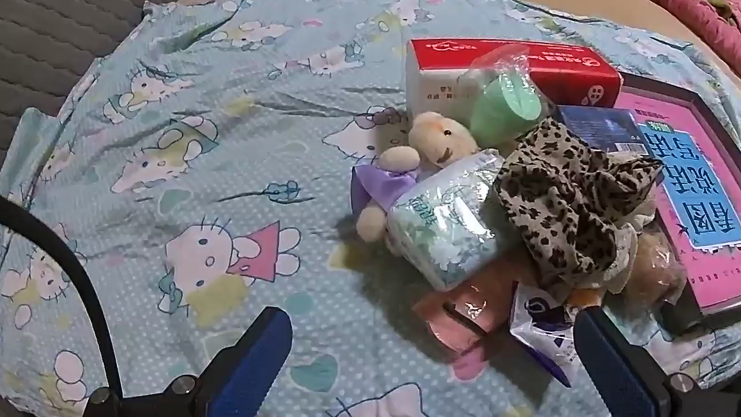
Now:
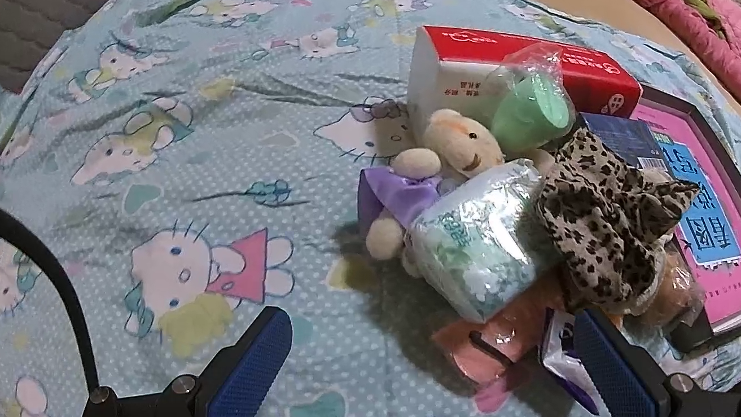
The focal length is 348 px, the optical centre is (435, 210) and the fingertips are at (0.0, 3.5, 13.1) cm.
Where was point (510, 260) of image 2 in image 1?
[471, 236]
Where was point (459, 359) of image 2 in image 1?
[435, 327]
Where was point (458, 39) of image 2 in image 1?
[439, 49]
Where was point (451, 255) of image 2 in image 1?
[419, 232]
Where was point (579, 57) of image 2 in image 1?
[558, 54]
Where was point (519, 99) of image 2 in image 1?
[488, 97]
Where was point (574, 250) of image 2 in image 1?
[528, 225]
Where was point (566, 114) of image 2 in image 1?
[537, 107]
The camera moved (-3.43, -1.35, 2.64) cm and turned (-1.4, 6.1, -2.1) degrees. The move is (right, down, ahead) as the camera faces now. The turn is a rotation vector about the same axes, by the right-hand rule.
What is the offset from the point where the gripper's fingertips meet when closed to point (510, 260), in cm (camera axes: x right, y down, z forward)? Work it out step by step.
In image 1: (471, 236)
Lens distortion: small
Without the rotation = (471, 236) rotated by (1.4, -6.1, 2.1) degrees = (433, 228)
Disparity in x = 433 - 510 = -77 px
Pixels from centre = 433 - 435 = -2 px
Depth = (focal length * move right - pixels from centre * move ahead) / disparity = (348 * (-3.43) - (-2) * 2.64) / (-77) = (-1193.64 - (-5.28)) / (-77) = -1188.36 / (-77) = 15.4 cm
Right of the camera = (x - centre x) * depth / focal length = (510 - 435) * 15.4 / 348 = 3.3 cm
Down from the camera = (y - centre y) * depth / focal length = (260 - 210) * 15.4 / 348 = 2.2 cm
From the fingertips = (right, down, depth) - fingertips = (3.3, 2.2, 15.4) - (0.0, 3.5, 13.1) = (3.3, -1.3, 2.3) cm
Between the fingers? no
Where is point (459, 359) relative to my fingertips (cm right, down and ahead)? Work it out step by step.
In image 1: (435, 327)
Lens distortion: small
Without the rotation = (435, 327) rotated by (1.4, -6.1, 2.1) degrees = (394, 318)
Disparity in x = 394 - 459 = -65 px
Pixels from centre = 394 - 435 = -41 px
Depth = (focal length * move right - pixels from centre * move ahead) / disparity = (348 * (-3.43) - (-41) * 2.64) / (-65) = (-1193.64 - (-108.24)) / (-65) = -1085.4 / (-65) = 16.7 cm
Right of the camera: about 1.3 cm
Down from the camera: about 7.6 cm
From the fingertips = (right, down, depth) - fingertips = (1.3, 7.6, 16.7) - (0.0, 3.5, 13.1) = (1.3, 4.1, 3.6) cm
Between the fingers? no
